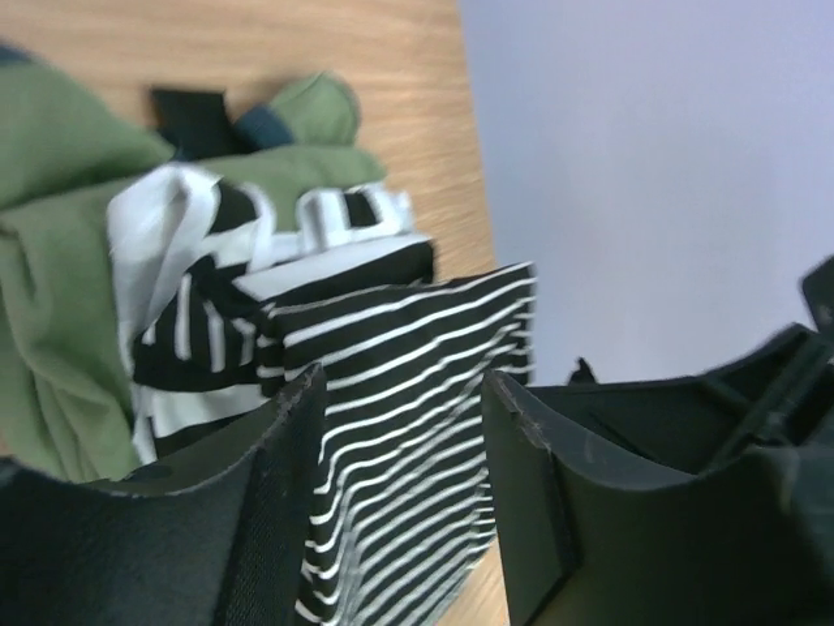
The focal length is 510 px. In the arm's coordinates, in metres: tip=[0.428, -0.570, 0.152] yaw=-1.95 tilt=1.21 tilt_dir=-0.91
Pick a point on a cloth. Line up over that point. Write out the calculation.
Cloth: pixel (201, 257)
Where the gripper would land: (182, 368)
Gap right in the picture ≈ -0.025 m (measured parallel to the ground, though from here the point appears right of the landing spot)
Gap up in the picture ≈ 0.038 m
Picture right, in the arm's axes = (cos(yaw), sin(yaw)) = (cos(-1.95), sin(-1.95)) = (-0.370, -0.929)
Picture up, in the arm's axes = (-sin(yaw), cos(yaw)) = (0.929, -0.370)
Move = gap right × picture right + gap up × picture up = -0.025 × (-0.370, -0.929) + 0.038 × (0.929, -0.370) = (0.045, 0.009) m
Goal = tip + move = (0.428, -0.570) + (0.045, 0.009) = (0.473, -0.561) m
Length of the move = √(0.045² + 0.009²) = 0.046 m
Lined up already (within 0.02 m)? 0.046 ≥ 0.02, so no
